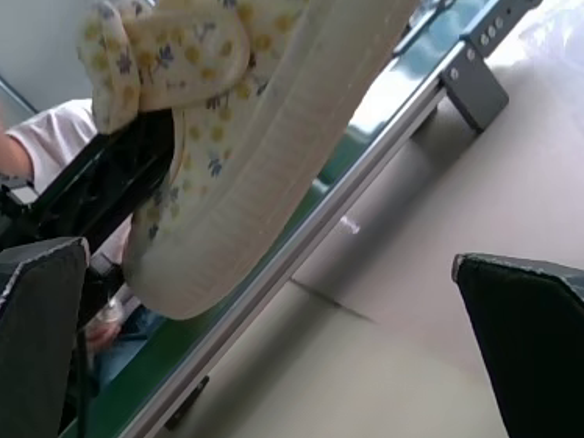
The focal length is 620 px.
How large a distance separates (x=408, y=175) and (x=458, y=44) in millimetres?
108

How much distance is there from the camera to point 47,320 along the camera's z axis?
0.081 metres

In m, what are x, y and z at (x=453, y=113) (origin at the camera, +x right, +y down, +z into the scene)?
(0.137, -0.090, 0.543)

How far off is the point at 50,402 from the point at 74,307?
0.021 meters

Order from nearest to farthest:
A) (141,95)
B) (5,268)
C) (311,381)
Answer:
(5,268), (141,95), (311,381)

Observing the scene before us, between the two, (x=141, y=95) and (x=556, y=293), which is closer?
(x=556, y=293)

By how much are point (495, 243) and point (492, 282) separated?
1.015 feet

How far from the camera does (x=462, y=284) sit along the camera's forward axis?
0.105 m

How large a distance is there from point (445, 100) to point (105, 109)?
0.427m

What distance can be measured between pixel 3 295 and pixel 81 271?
1.40 inches

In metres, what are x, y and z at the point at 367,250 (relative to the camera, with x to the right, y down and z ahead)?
(0.058, 0.024, 0.488)

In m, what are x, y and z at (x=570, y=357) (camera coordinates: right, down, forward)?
(0.033, 0.017, 0.077)

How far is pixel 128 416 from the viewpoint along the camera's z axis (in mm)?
397

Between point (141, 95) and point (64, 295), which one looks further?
point (141, 95)

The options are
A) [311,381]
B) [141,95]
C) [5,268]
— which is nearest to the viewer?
[5,268]

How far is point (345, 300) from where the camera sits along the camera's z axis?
1.512 ft

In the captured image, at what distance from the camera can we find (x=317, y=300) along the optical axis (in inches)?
19.19

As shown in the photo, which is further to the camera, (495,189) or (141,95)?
(495,189)

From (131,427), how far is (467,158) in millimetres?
312

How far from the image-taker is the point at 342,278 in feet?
1.589

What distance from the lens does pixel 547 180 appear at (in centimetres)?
40.0

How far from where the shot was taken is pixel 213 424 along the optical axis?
0.466 metres

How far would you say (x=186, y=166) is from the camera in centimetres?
19.7
